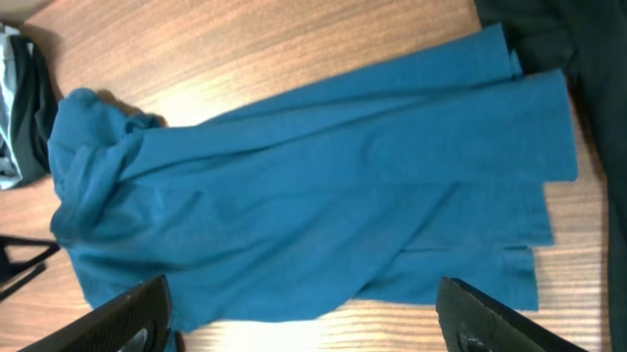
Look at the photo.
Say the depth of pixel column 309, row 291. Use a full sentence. From the viewpoint of this photo, pixel column 309, row 291 is 0.357 meters away.
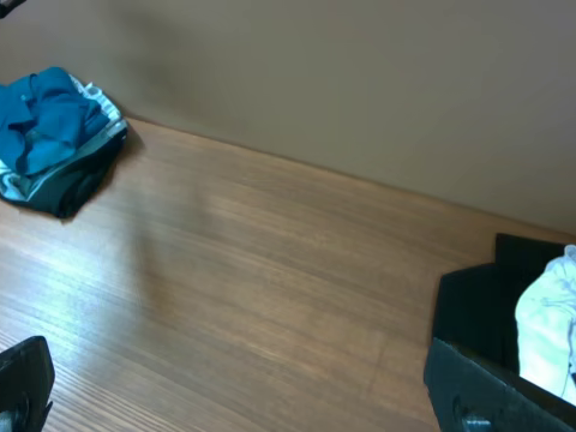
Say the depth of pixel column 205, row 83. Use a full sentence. From the viewpoint of this photo, pixel column 205, row 83 is 0.704 meters away.
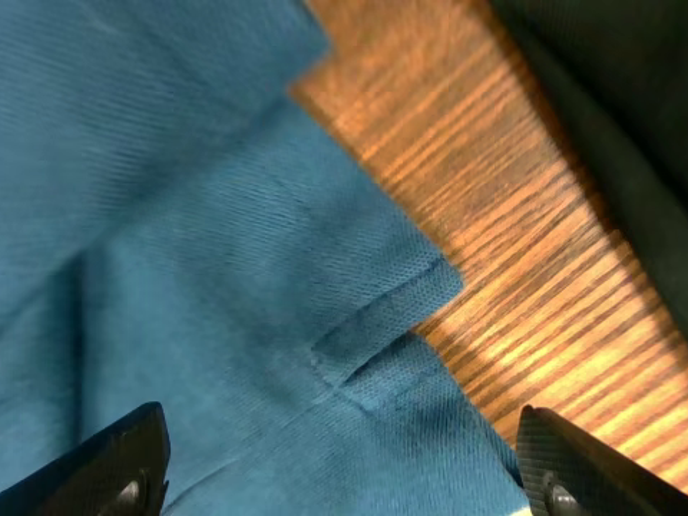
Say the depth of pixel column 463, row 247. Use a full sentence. From the viewpoint of this photo, pixel column 463, row 247 is 0.114 meters away.
